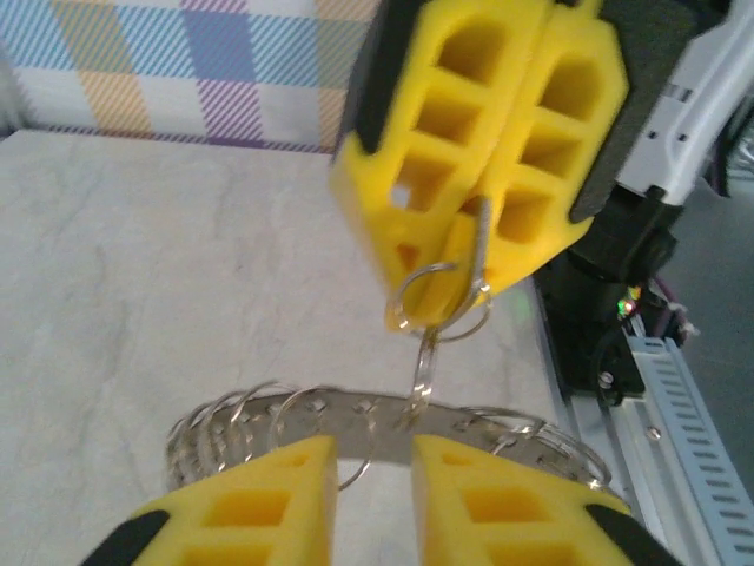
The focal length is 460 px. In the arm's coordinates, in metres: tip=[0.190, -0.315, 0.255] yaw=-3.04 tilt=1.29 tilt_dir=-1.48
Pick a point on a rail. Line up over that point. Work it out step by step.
Rail: pixel (695, 413)
Where the gripper would land: below the picture
Error right in the picture: about 0.274 m
Error up in the picture: about 0.162 m
Picture right, in the arm's axes = (cos(yaw), sin(yaw)) = (cos(-3.04), sin(-3.04)) = (-0.995, -0.101)
Picture up, in the arm's axes = (-sin(yaw), cos(yaw)) = (0.101, -0.995)
Move = error right * picture right + error up * picture up = 0.274 * (-0.995, -0.101) + 0.162 * (0.101, -0.995) = (-0.256, -0.189) m
New position = tip + move = (0.190, -0.315) + (-0.256, -0.189) = (-0.066, -0.504) m
Distance to move = sqrt((-0.256)^2 + (-0.189)^2) = 0.318 m
Lined up before the move (within 0.02 m)? 0.318 >= 0.02, so no
